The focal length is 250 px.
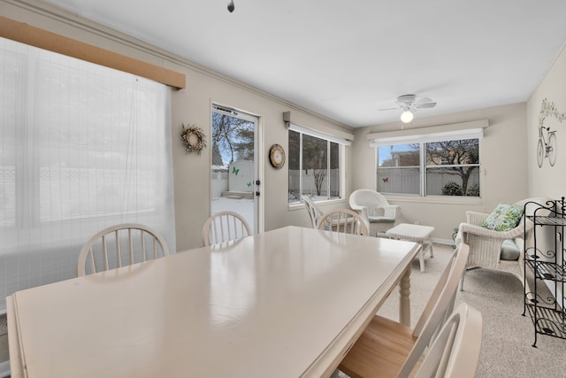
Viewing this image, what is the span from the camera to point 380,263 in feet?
4.00

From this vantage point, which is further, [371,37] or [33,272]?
[371,37]

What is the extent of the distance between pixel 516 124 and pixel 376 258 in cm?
456

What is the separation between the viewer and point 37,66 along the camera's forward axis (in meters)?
1.63

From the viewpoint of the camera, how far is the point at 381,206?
5094mm

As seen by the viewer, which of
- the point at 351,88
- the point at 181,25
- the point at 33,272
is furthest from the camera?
the point at 351,88

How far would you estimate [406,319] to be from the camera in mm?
1427

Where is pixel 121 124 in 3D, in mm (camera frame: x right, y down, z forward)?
(-1276, -511, 2008)

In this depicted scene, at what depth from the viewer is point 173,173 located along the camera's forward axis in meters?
2.43

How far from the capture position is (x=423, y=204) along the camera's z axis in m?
4.96

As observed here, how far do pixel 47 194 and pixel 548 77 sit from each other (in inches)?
189

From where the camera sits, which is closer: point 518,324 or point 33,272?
point 33,272

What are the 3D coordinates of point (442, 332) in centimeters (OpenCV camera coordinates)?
(33, 30, 52)

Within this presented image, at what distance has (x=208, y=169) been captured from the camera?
2770 mm

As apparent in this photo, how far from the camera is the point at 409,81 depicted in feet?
10.2

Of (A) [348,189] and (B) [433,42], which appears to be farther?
(A) [348,189]

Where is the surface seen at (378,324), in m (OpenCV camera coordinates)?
(0.46, 0.65, 1.22)

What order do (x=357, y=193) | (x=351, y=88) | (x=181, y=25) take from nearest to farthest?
1. (x=181, y=25)
2. (x=351, y=88)
3. (x=357, y=193)

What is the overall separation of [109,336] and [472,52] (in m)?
3.35

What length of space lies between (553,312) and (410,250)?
1947 mm

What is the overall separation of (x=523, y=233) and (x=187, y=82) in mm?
3478

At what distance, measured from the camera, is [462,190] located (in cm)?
468

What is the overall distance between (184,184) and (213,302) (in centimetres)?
193
